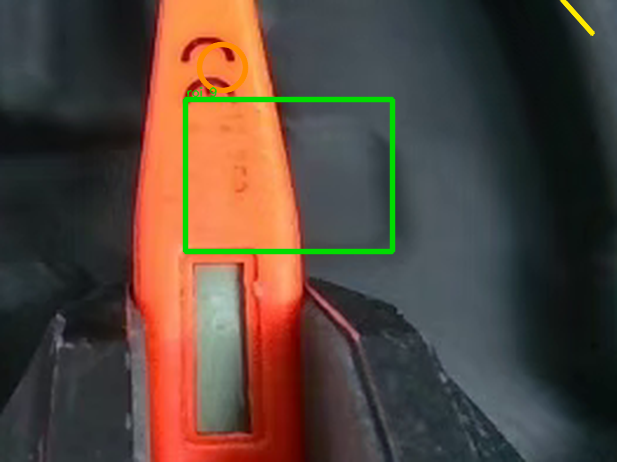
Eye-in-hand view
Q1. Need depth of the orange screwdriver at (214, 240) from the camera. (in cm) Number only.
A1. 8.9

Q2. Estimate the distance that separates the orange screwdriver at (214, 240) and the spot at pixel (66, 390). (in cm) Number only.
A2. 2.3

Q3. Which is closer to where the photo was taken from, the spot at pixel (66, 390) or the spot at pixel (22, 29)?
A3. spot at pixel (66, 390)

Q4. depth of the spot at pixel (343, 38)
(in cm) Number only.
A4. 14.3

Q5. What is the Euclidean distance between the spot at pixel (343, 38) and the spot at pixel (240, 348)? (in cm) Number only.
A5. 7.0

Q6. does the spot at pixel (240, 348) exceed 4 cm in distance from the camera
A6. Yes

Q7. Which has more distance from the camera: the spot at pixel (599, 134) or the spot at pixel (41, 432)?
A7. spot at pixel (599, 134)

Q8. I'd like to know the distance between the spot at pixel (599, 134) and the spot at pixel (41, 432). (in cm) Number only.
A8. 8.6

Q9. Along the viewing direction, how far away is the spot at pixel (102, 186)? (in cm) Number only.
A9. 12.6

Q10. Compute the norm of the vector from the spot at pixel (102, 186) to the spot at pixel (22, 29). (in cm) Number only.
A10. 2.4

